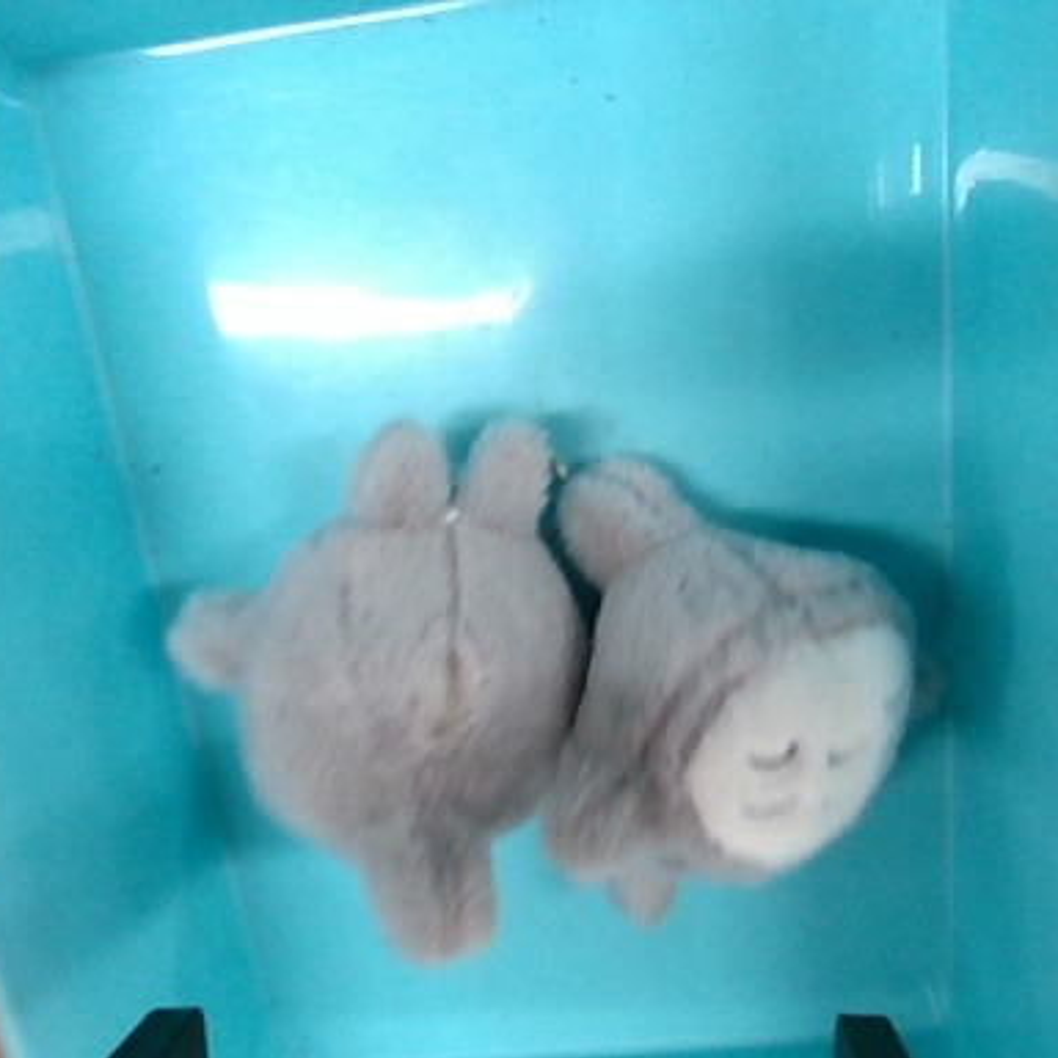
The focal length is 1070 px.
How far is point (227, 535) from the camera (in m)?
0.293
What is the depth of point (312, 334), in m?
0.274
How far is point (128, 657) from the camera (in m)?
0.285
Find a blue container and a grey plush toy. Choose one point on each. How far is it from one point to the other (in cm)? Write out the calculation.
Blue container: pixel (86, 276), depth ≈ 27.1 cm
Grey plush toy: pixel (403, 662), depth ≈ 23.0 cm
Difference across the image ≈ 13.3 cm
Depth difference = 27.1 − 23.0 = 4.1 cm
Total distance = √(difference across the image² + depth difference²) = √(13.3² + 4.1²) = 13.9 cm
